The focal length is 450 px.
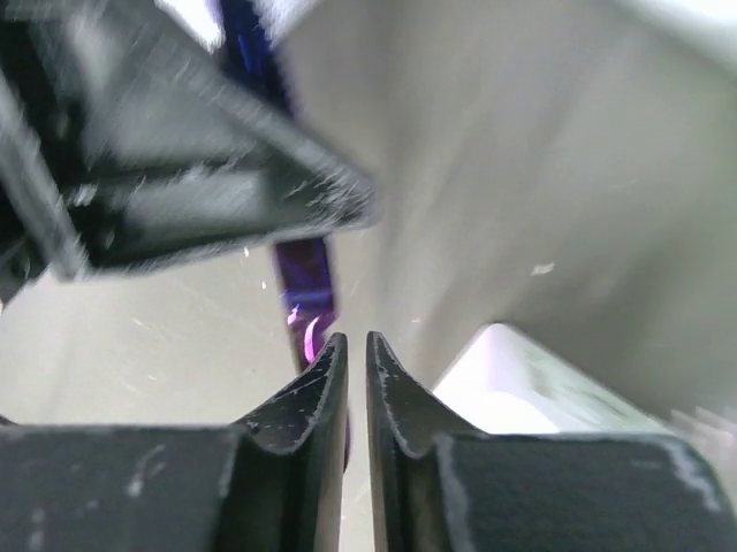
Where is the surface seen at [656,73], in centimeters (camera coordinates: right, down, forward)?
(12.2, -8.7, 18.8)

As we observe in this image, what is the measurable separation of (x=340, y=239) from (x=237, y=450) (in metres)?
0.21

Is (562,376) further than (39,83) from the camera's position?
Yes

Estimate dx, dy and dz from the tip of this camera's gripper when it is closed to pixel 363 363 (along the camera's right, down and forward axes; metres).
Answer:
(0.001, 0.029, 0.115)

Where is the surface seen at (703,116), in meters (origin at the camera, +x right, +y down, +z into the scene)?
(0.143, -0.070, 0.190)

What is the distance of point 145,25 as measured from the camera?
3.77 inches

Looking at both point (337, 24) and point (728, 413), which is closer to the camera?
point (337, 24)

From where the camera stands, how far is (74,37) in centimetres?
9.6

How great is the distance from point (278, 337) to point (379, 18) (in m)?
0.18

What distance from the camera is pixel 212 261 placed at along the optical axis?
259 mm

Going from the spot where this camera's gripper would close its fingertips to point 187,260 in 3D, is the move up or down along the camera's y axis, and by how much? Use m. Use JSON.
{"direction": "up", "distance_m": 0.025}

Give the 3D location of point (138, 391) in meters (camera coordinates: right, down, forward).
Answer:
(-0.156, 0.076, 0.304)

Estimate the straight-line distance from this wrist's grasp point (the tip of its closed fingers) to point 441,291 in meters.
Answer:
0.10

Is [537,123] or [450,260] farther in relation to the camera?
[450,260]

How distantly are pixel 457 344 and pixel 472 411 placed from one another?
0.214 feet

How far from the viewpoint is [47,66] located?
9.9 cm

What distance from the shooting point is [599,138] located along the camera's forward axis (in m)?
0.20

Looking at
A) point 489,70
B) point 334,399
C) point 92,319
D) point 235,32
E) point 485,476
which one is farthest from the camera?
point 92,319

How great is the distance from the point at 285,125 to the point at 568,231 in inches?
6.17

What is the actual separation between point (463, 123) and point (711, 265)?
0.13 metres

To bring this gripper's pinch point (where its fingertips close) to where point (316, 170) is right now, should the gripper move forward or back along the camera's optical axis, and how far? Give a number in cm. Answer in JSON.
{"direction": "back", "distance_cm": 2.9}

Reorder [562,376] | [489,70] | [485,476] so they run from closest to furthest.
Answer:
[485,476] < [489,70] < [562,376]

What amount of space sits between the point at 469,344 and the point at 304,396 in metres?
0.17

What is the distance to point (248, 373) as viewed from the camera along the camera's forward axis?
282 millimetres

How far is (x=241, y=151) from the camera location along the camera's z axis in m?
0.12

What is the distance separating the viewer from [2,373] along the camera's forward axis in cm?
32.2

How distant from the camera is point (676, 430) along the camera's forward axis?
0.790 feet
